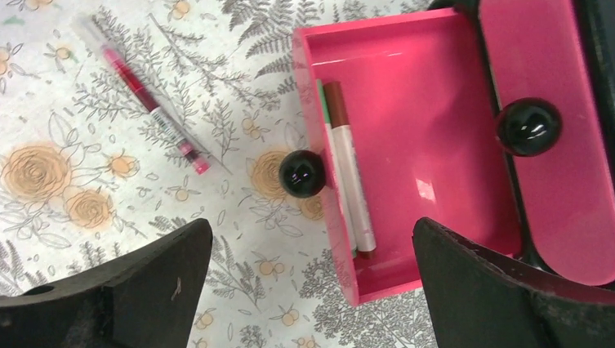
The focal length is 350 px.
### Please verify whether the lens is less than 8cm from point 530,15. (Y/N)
N

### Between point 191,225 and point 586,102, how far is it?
About 18cm

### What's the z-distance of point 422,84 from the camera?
About 26cm

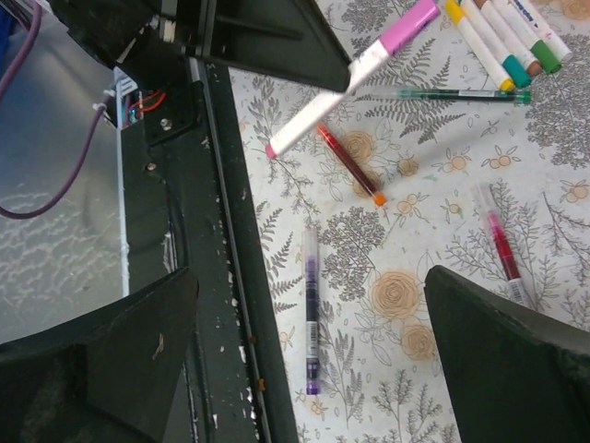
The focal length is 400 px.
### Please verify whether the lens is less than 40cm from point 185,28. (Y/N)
Y

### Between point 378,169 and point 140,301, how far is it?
About 30cm

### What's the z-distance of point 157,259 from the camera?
About 43cm

